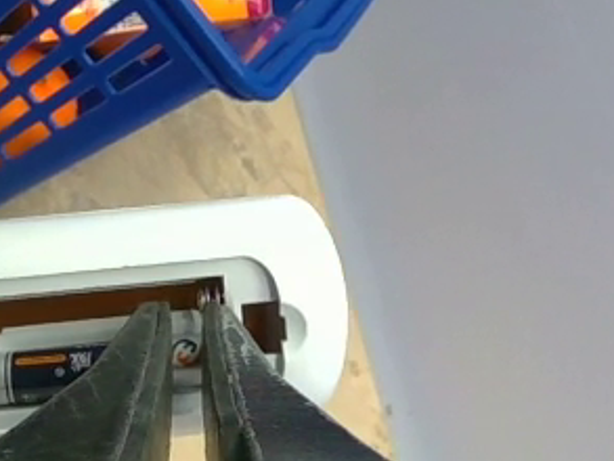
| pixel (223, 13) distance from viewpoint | 45cm |
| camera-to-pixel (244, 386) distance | 10cm |
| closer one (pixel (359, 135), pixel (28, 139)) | pixel (28, 139) |
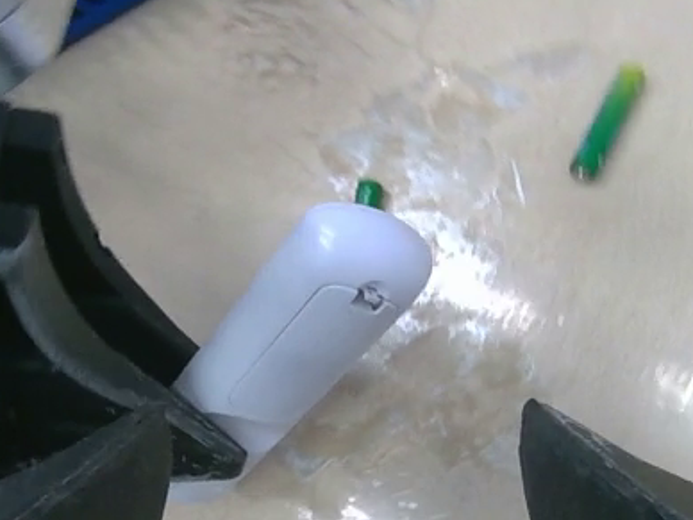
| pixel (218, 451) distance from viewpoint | 22cm |
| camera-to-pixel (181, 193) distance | 35cm |
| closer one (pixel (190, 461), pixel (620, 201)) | pixel (190, 461) |
